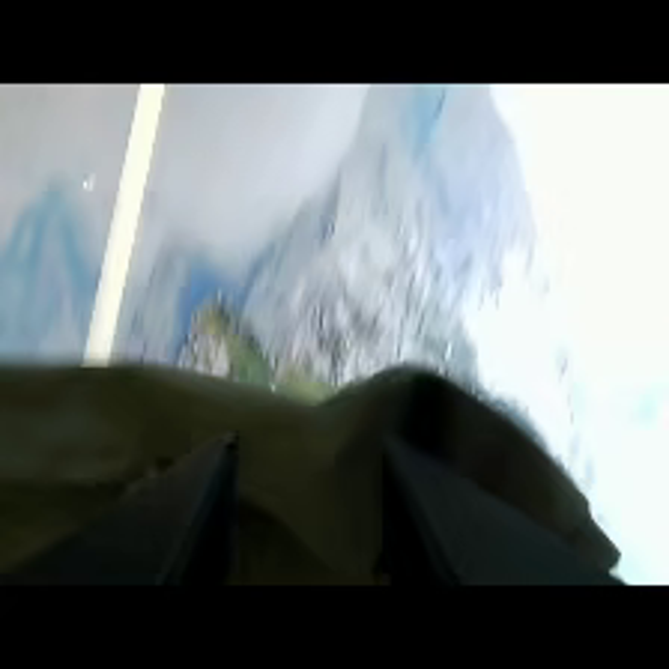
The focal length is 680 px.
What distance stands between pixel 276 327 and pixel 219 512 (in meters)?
0.31

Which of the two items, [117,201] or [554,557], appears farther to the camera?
[117,201]

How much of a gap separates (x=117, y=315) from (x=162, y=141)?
0.14 metres

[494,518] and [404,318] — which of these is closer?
[494,518]

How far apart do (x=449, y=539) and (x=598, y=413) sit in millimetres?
254

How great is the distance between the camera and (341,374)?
412mm

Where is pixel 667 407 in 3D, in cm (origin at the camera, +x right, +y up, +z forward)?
(17.5, -1.7, 31.9)

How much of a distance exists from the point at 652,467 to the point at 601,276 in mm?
99

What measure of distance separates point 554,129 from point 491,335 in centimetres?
12.1

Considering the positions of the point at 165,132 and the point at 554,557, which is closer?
the point at 554,557

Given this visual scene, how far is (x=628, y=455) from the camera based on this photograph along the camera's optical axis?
0.32m

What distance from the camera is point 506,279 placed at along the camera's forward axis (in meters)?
0.38

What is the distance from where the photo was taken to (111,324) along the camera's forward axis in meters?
0.52

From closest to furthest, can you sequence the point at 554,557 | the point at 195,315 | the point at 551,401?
the point at 554,557
the point at 551,401
the point at 195,315

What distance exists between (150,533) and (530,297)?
305mm

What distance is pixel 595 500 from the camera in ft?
1.07

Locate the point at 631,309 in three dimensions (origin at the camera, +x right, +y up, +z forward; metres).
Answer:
(0.169, 0.031, 0.340)

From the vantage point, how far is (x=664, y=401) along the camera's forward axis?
322 millimetres

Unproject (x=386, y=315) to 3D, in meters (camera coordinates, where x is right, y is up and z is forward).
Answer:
(0.057, 0.034, 0.406)

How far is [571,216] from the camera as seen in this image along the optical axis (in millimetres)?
366

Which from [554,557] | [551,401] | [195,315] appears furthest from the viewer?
[195,315]

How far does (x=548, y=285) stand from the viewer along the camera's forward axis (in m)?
0.36

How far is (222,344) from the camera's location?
463 millimetres
